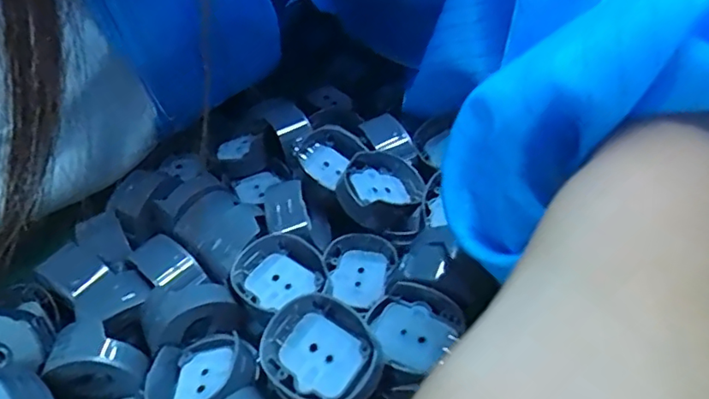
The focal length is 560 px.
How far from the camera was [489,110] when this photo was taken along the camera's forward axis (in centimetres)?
11.0

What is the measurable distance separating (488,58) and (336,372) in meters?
0.111

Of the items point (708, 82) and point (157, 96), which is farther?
point (157, 96)

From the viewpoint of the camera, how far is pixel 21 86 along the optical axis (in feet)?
0.547

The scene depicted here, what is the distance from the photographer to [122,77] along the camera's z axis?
0.589 feet

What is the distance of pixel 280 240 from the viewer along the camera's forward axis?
17.5 centimetres

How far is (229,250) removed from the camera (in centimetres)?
17.6

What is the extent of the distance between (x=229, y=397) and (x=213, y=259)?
49 mm

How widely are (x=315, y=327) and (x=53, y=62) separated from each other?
10.9cm

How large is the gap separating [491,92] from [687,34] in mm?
34

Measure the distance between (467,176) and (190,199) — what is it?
0.104 meters

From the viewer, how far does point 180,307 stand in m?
0.154

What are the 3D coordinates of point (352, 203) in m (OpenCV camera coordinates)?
(-0.001, 0.001, 0.184)

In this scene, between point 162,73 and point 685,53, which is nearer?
point 685,53

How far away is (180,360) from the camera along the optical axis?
0.158 metres

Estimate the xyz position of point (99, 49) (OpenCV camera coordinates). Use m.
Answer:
(-0.075, -0.044, 0.167)

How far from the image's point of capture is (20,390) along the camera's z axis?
0.482 feet

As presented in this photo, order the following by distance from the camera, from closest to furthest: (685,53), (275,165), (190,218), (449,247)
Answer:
1. (685,53)
2. (449,247)
3. (190,218)
4. (275,165)

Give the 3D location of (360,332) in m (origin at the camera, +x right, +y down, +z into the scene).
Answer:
(0.001, 0.033, 0.141)

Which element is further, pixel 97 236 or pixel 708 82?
pixel 97 236

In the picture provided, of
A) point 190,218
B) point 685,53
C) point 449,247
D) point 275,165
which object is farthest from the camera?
point 275,165

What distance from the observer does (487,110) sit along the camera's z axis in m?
0.111

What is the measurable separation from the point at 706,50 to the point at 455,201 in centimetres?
5.4
